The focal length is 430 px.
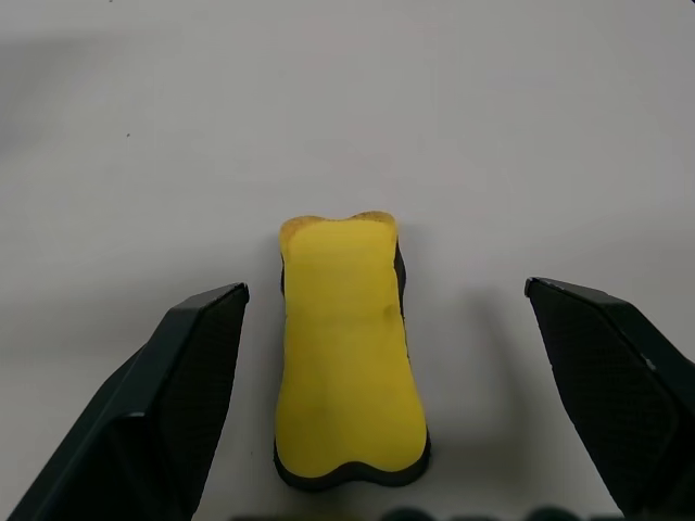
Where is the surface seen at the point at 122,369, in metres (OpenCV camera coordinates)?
(-0.034, 0.017, 0.066)

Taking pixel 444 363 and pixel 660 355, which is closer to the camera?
pixel 660 355

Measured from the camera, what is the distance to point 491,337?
11.9 centimetres

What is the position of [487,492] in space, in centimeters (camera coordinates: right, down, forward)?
(3.4, 5.4, 9.8)

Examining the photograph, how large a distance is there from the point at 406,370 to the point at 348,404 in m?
0.016

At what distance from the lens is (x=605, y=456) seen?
0.074m

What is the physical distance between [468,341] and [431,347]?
10 mm

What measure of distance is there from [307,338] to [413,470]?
39mm

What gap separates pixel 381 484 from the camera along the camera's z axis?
9.8 centimetres

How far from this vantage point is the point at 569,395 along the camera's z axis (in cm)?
8.6

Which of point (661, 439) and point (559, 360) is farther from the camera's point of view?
point (559, 360)

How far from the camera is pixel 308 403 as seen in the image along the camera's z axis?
99mm

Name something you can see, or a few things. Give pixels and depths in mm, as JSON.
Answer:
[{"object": "eraser", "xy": [349, 348], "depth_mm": 104}]

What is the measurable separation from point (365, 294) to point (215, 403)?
0.152ft

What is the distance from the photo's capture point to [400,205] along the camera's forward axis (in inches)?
5.92

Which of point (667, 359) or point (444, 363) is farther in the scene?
point (444, 363)

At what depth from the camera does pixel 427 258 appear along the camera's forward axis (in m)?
0.136

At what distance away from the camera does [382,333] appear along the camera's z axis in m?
0.107
